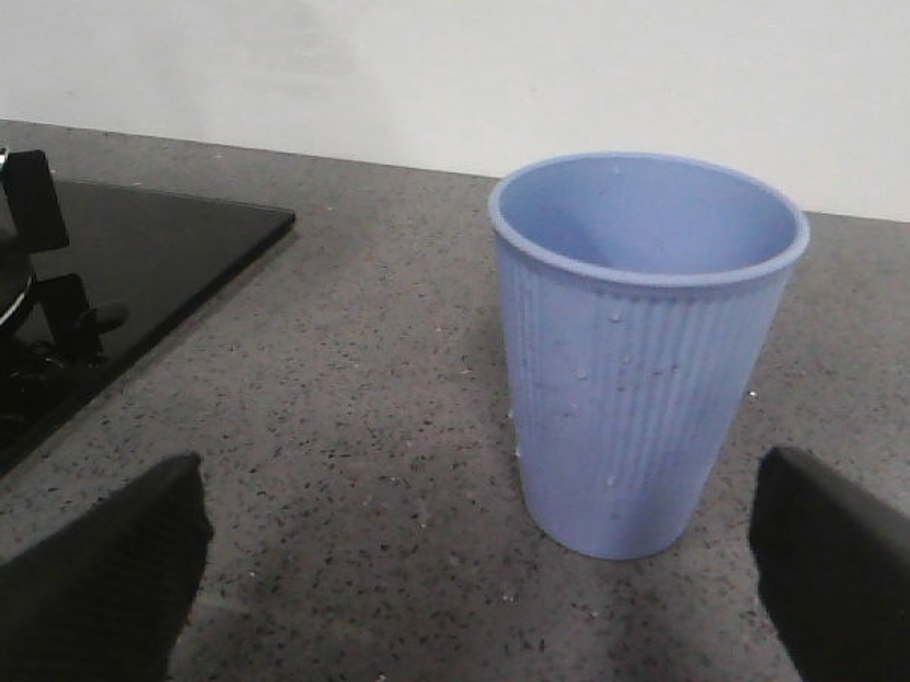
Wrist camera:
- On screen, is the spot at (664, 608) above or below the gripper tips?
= below
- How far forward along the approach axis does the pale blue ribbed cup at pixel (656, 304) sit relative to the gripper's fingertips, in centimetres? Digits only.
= 6
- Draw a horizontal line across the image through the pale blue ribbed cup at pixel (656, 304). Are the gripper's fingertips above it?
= no
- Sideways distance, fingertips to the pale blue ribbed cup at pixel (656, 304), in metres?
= right 0.04
